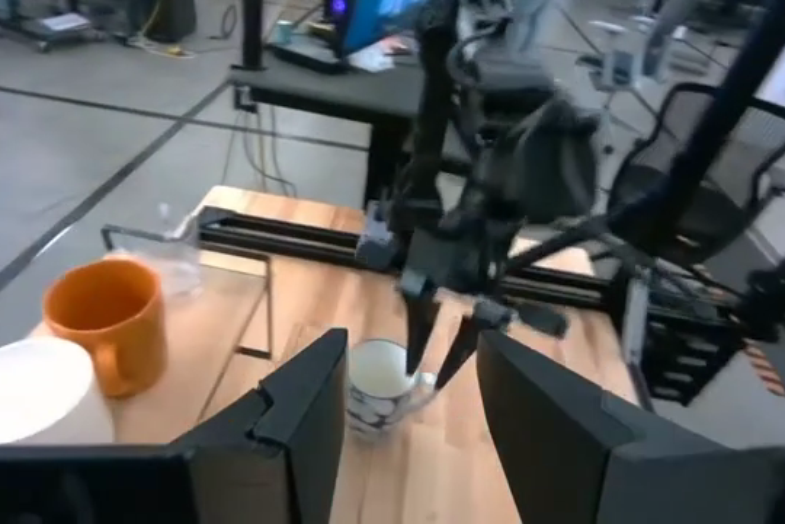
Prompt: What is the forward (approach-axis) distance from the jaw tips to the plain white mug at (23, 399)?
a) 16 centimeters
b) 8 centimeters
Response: a)

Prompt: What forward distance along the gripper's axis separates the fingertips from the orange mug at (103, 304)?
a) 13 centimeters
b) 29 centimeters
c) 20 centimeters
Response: b)

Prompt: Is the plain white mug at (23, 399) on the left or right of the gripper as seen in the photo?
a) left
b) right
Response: a)

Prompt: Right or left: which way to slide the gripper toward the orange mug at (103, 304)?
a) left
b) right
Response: a)

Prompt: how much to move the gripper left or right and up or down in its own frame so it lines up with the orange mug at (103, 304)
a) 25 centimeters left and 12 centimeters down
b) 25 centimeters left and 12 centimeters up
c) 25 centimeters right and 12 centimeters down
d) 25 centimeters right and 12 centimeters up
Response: a)

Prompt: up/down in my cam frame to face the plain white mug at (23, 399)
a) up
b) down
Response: b)

